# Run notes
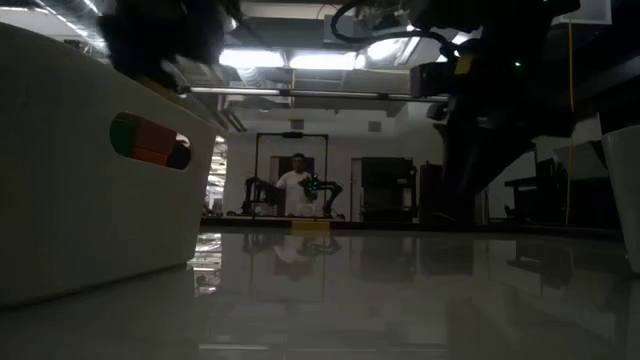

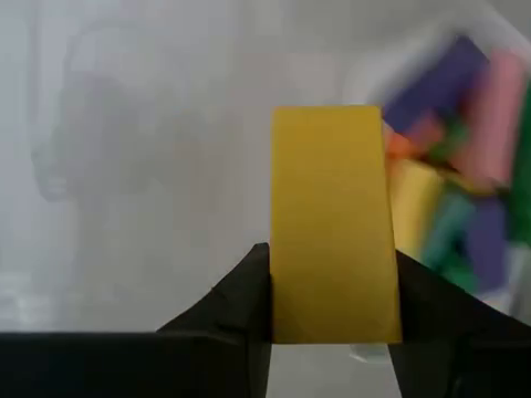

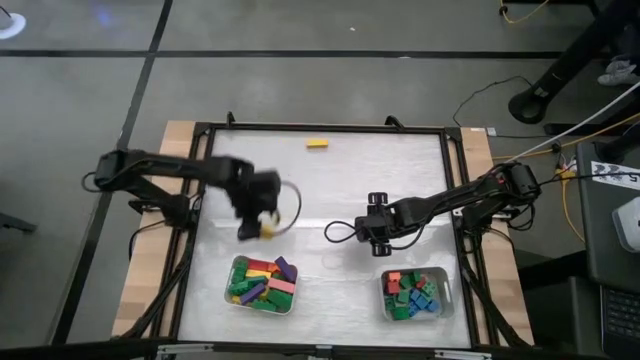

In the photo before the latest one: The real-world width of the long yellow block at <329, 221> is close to 0.029 meters.
